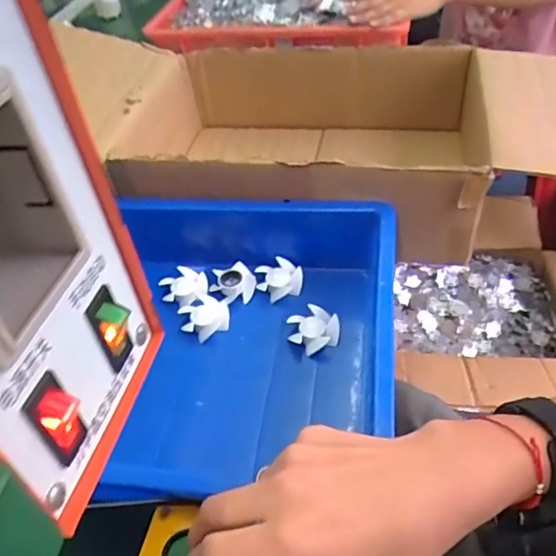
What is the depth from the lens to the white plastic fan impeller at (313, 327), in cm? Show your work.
Edges: (286, 322), (339, 322)
Physical size across the line of sight ≈ 4.9 cm
Apparent size = 339 - 286 = 53 px
Focal length ≈ 540 px
Distance from the camera = focal length · physical size / apparent size = 540 · 4.9 / 53 = 49.9 cm
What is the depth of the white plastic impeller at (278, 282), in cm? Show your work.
Edges: (254, 272), (303, 272)
Physical size across the line of sight ≈ 4.8 cm
Apparent size = 303 - 254 = 49 px
Distance from the camera = focal length · physical size / apparent size = 540 · 4.8 / 49 = 52.9 cm
